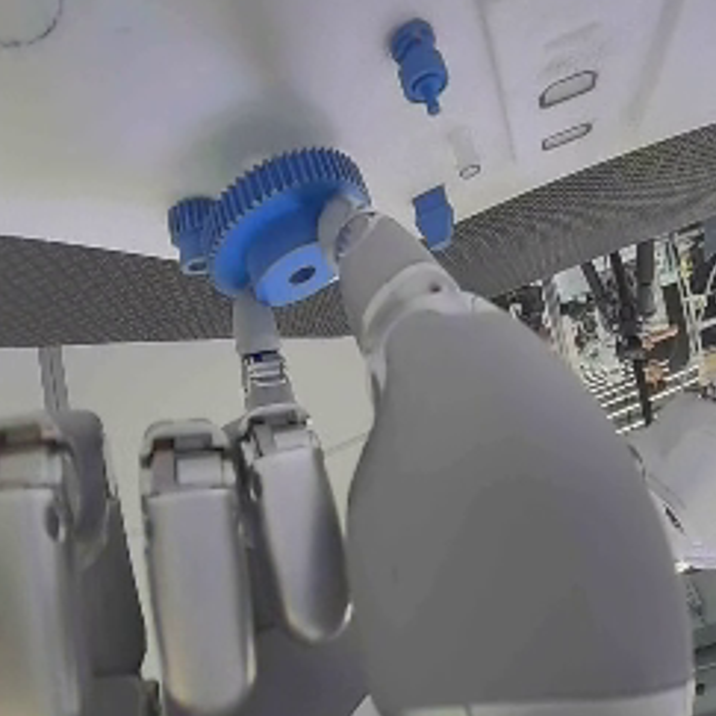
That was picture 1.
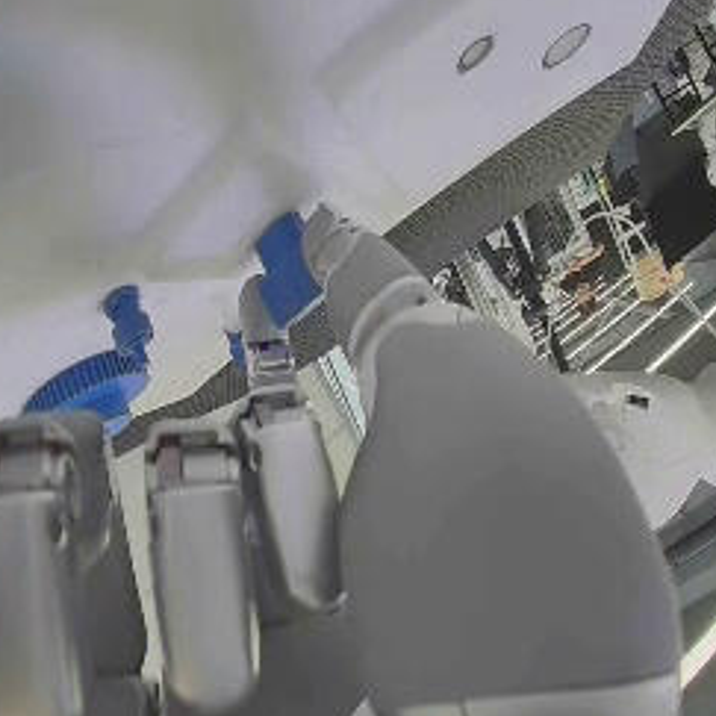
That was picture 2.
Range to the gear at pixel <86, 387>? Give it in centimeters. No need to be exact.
14
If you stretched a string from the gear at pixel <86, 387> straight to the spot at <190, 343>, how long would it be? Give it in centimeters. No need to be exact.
8
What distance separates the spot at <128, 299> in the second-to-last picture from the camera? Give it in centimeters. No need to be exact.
23
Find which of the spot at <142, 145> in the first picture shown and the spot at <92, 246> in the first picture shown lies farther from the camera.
spot at <92, 246> in the first picture shown
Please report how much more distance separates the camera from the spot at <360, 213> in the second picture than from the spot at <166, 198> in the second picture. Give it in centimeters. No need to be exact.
9
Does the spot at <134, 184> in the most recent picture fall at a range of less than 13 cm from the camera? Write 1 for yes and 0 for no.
1
